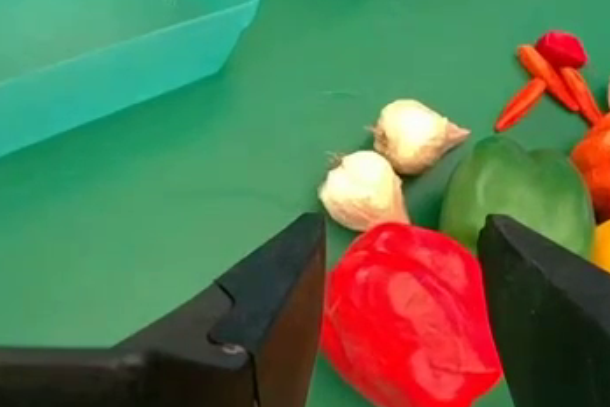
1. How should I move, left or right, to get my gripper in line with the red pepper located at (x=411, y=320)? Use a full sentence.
Aligning the TCP with the red pepper located at (x=411, y=320) requires a shift to the right.
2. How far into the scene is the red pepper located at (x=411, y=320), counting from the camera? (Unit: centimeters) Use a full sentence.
The distance between the lens and the red pepper located at (x=411, y=320) is 22.2 cm.
